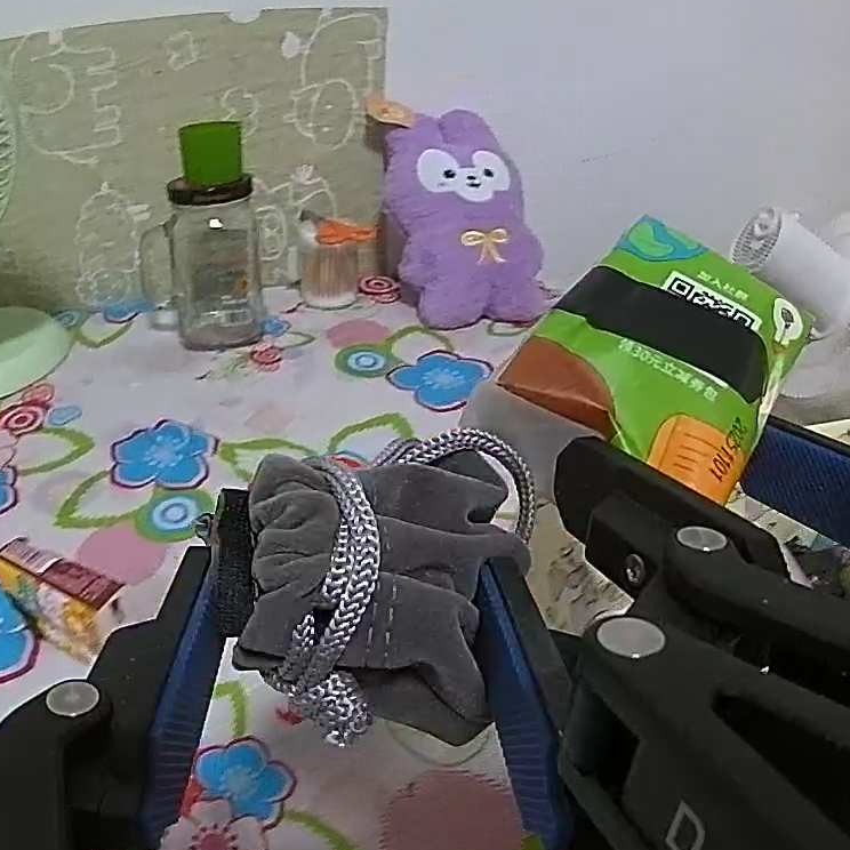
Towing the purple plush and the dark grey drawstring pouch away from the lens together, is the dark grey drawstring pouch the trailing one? Yes.
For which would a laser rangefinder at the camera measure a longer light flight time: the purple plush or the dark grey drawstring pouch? The purple plush.
